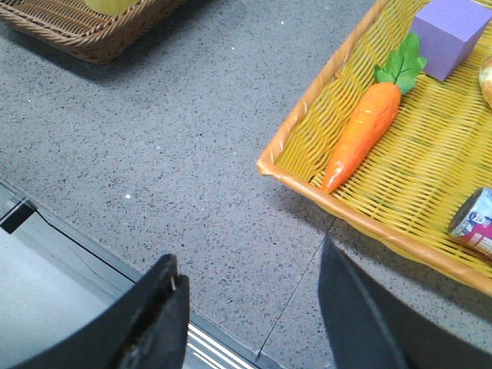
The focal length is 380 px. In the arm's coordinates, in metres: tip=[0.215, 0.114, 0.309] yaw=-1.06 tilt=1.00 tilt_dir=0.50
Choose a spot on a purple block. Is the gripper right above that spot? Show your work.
Purple block: at (450, 26)
Spot straight below the gripper: below the picture
Error right in the picture ≈ 0.209 m
Error up in the picture ≈ 0.310 m
Picture right, in the arm's axes = (cos(yaw), sin(yaw)) = (cos(-1.06), sin(-1.06)) = (0.489, -0.872)
Picture up, in the arm's axes = (-sin(yaw), cos(yaw)) = (0.872, 0.489)
Move = error right * picture right + error up * picture up = 0.209 * (0.489, -0.872) + 0.310 * (0.872, 0.489) = (0.373, -0.031) m
Goal = tip + move = (0.215, 0.114) + (0.373, -0.031) = (0.588, 0.083) m
Length of the move = sqrt(0.373^2 + (-0.031)^2) = 0.374 m
Lined up (within 0.02 m)? 0.374 >= 0.02, so no
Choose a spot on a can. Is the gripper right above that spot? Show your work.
Can: at (470, 226)
Spot straight below the gripper: below the picture
Error right in the picture ≈ 0.170 m
Error up in the picture ≈ 0.099 m
Picture right, in the arm's axes = (cos(yaw), sin(yaw)) = (cos(-1.06), sin(-1.06)) = (0.489, -0.872)
Picture up, in the arm's axes = (-sin(yaw), cos(yaw)) = (0.872, 0.489)
Move = error right * picture right + error up * picture up = 0.170 * (0.489, -0.872) + 0.099 * (0.872, 0.489) = (0.169, -0.100) m
Goal = tip + move = (0.215, 0.114) + (0.169, -0.100) = (0.384, 0.014) m
Length of the move = sqrt(0.169^2 + (-0.100)^2) = 0.196 m
Lined up (within 0.02 m)? 0.196 >= 0.02, so no
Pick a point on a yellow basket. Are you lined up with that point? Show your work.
Yellow basket: at (402, 199)
Spot straight below the gripper: below the picture
Error right in the picture ≈ 0.141 m
Error up in the picture ≈ 0.148 m
Picture right, in the arm's axes = (cos(yaw), sin(yaw)) = (cos(-1.06), sin(-1.06)) = (0.489, -0.872)
Picture up, in the arm's axes = (-sin(yaw), cos(yaw)) = (0.872, 0.489)
Move = error right * picture right + error up * picture up = 0.141 * (0.489, -0.872) + 0.148 * (0.872, 0.489) = (0.198, -0.051) m
Goal = tip + move = (0.215, 0.114) + (0.198, -0.051) = (0.413, 0.063) m
Length of the move = sqrt(0.198^2 + (-0.051)^2) = 0.204 m
Lined up (within 0.02 m)? 0.204 >= 0.02, so no
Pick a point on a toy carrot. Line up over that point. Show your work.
Toy carrot: at (377, 109)
Spot straight below the gripper: below the picture
Error right in the picture ≈ 0.126 m
Error up in the picture ≈ 0.226 m
Picture right, in the arm's axes = (cos(yaw), sin(yaw)) = (cos(-1.06), sin(-1.06)) = (0.489, -0.872)
Picture up, in the arm's axes = (-sin(yaw), cos(yaw)) = (0.872, 0.489)
Move = error right * picture right + error up * picture up = 0.126 * (0.489, -0.872) + 0.226 * (0.872, 0.489) = (0.259, 0.001) m
Goal = tip + move = (0.215, 0.114) + (0.259, 0.001) = (0.474, 0.115) m
Length of the move = sqrt(0.259^2 + 0.001^2) = 0.259 m
Lined up before the move (within 0.02 m)? 0.259 >= 0.02, so no
